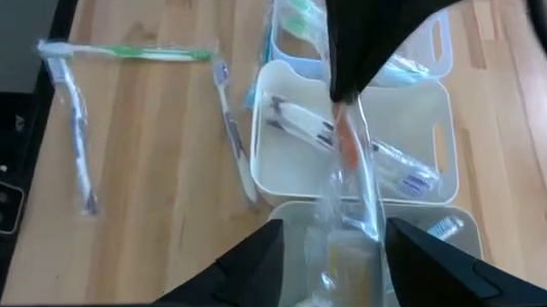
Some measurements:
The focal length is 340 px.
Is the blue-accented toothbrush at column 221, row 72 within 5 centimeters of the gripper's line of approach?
no

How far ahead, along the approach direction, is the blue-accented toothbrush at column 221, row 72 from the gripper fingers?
0.32 meters

